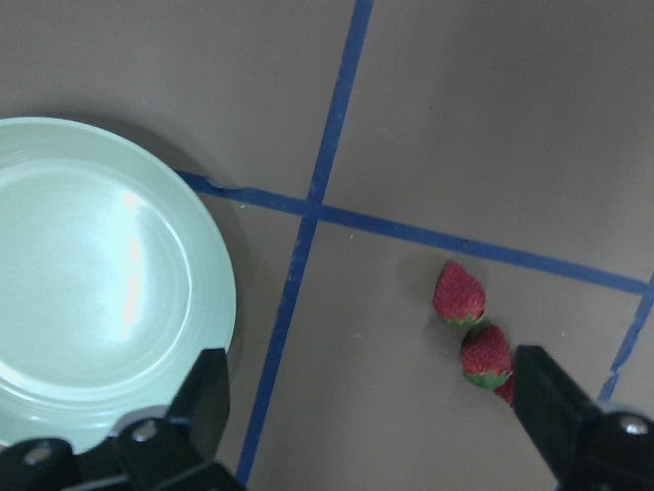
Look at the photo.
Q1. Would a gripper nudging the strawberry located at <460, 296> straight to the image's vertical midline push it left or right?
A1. left

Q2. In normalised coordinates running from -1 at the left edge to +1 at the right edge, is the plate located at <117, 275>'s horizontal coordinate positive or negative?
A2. negative

